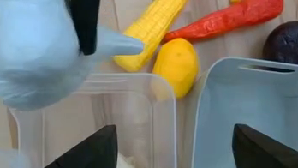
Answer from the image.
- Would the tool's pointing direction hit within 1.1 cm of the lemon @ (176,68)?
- no
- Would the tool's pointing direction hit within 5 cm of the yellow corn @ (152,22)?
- yes
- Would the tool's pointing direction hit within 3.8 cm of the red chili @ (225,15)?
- no
